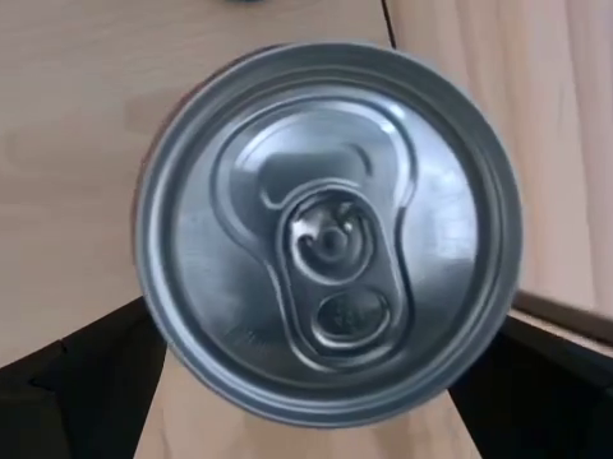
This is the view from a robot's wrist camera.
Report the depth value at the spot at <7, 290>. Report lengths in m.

0.169

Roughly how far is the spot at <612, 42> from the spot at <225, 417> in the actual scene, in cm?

29.8

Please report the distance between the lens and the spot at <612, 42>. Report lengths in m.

0.242

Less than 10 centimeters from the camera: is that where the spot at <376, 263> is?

Yes

